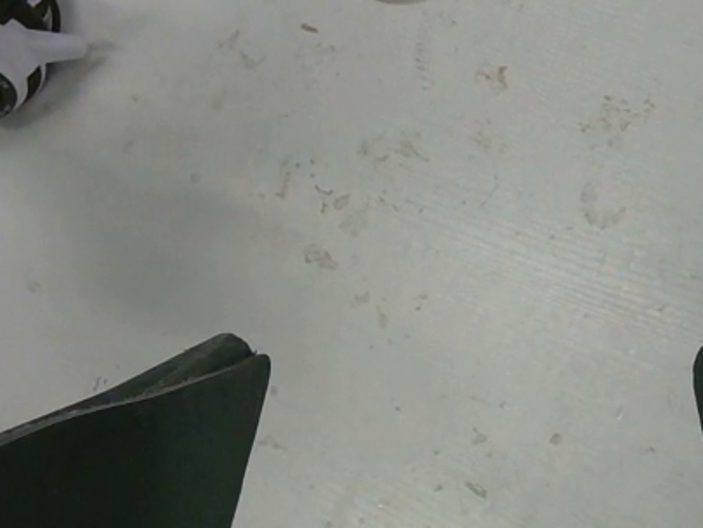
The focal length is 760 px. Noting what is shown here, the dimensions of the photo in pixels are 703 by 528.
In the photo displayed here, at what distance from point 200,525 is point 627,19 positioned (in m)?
0.334

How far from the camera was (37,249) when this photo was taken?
1.675ft

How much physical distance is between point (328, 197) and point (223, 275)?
7.6cm

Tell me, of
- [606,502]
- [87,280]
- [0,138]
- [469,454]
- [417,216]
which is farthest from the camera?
[0,138]

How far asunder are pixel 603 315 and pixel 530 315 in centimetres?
3.5

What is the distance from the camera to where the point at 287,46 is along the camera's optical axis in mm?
458

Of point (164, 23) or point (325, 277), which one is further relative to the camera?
point (164, 23)

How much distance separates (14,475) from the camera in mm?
86

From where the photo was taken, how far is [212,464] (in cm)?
13.1

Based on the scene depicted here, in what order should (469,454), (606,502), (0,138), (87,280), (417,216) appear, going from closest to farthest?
1. (606,502)
2. (469,454)
3. (417,216)
4. (87,280)
5. (0,138)

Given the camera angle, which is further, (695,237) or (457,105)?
(457,105)

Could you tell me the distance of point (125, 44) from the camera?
20.35 inches

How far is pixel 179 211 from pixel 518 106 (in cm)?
20.9

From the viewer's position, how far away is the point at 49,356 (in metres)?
0.487

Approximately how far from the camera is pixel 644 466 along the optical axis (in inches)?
12.50

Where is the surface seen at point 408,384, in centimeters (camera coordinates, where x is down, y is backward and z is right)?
(6.0, -37.8, 3.0)

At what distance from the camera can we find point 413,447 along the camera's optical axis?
14.54 inches

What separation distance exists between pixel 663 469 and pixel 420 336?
13.3 cm

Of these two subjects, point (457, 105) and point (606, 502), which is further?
point (457, 105)

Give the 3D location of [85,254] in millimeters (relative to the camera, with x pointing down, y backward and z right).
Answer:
(-6, -492, -157)

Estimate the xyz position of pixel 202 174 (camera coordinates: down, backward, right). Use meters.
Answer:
(-0.053, -0.466, -0.085)

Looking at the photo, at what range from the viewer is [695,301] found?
0.322 m

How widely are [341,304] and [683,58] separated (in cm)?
21.5
